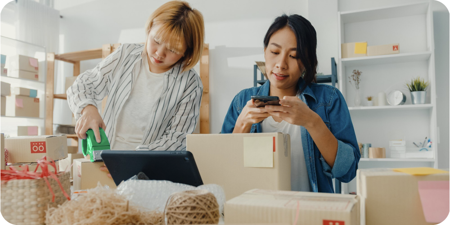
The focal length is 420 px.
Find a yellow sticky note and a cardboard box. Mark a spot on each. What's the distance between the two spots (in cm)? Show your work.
Yellow sticky note: at (258, 151), depth ~ 105.7 cm
Cardboard box: at (231, 161), depth ~ 108.4 cm
Gap across the image ~ 7.4 cm
Depth gap = 108.4 - 105.7 = 2.7 cm
Total distance = sqrt(gap across the image**2 + depth gap**2) = sqrt(7.4**2 + 2.7**2) = 7.9 cm
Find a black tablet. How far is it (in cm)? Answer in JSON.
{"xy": [153, 166], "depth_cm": 103.3}
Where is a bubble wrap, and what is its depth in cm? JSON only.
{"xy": [161, 193], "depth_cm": 93.8}
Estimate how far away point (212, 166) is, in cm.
109.9
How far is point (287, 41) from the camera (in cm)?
137.5
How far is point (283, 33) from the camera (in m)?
1.392
